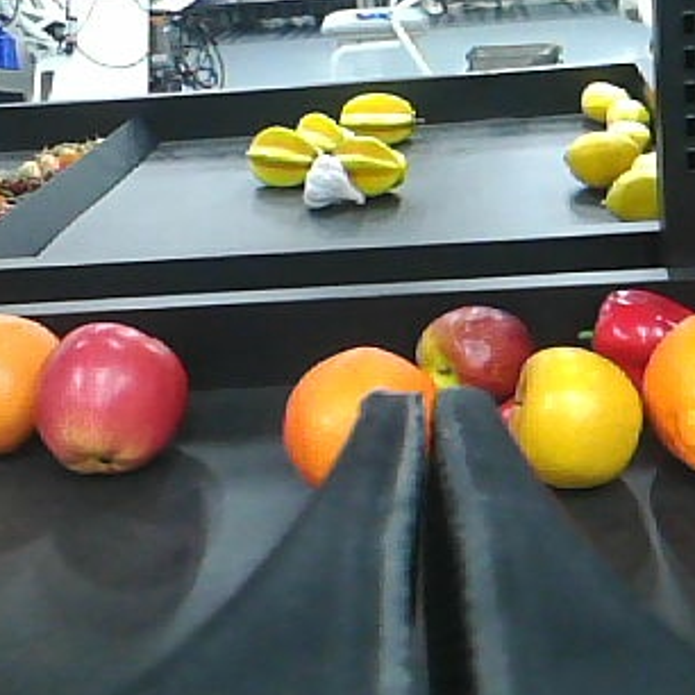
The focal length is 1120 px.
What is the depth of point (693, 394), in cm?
65.7
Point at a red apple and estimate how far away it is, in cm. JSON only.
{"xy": [114, 384], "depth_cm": 71.3}
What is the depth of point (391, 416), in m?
0.11
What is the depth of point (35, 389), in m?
0.76
